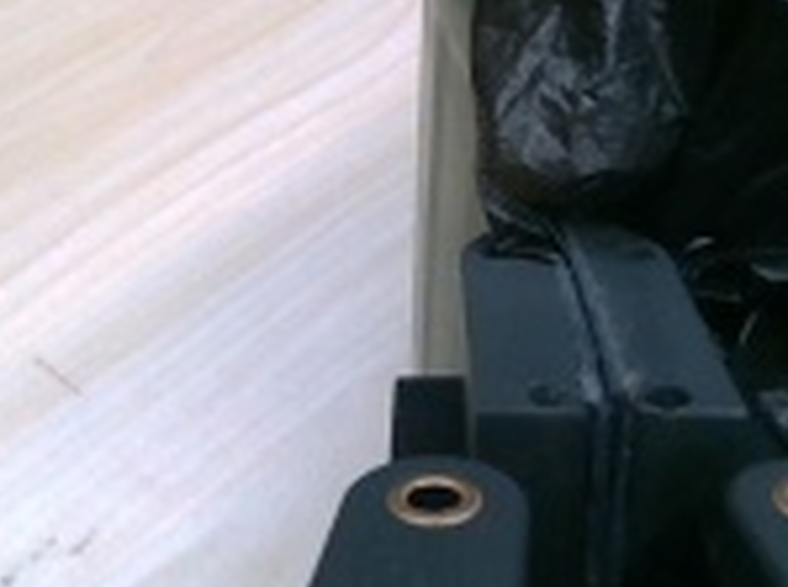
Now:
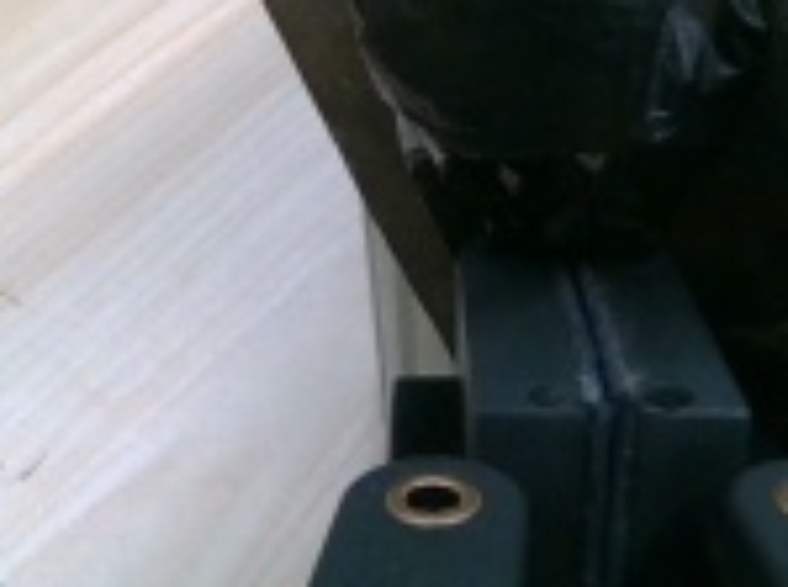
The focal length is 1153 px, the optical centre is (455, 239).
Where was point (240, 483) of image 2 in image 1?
[277, 570]
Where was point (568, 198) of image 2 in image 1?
moved
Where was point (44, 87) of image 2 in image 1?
[113, 199]
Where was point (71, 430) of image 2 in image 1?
[122, 511]
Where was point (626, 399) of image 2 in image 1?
on the gripper
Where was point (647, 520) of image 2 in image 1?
on the gripper
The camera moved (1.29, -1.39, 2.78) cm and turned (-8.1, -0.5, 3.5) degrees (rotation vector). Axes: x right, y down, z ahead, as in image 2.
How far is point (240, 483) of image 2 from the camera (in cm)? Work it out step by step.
In image 1: (277, 570)
Lens distortion: small
Without the rotation = (277, 570) rotated by (8.1, 0.5, -3.5) degrees = (308, 409)
Disparity in y = 409 − 483 = -74 px
Pixels from centre = 409 − 239 = 170 px
Depth = (focal length × move down − pixels from centre × move ahead) / disparity = (1153 × (-1.39) − 170 × 2.78) / (-74) = (-1602.67 − 472.6) / (-74) = -2075.27 / (-74) = 28.0 cm
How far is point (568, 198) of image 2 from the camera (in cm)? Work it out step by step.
In image 1: it moved, so can't triangulate
Depth by eye ≈ 10.6 cm
